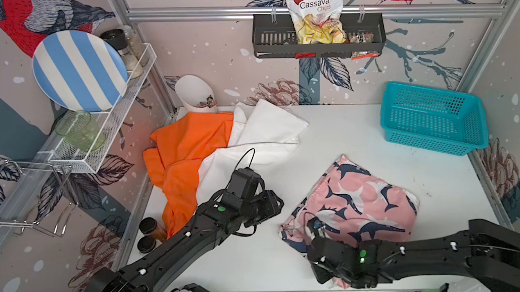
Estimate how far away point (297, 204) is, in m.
0.957
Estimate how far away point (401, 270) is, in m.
0.542
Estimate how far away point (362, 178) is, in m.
1.009
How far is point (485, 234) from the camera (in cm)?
46.0
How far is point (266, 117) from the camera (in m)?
1.153
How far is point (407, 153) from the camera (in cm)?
108.9
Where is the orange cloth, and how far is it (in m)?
(178, 150), 1.075 m
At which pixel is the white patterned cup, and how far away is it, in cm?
(196, 95), 112.3 cm
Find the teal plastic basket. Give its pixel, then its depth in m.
(446, 120), 1.179 m
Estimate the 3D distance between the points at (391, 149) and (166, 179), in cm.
78.8
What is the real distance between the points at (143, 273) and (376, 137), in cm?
89.2
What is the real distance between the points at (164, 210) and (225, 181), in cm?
20.3
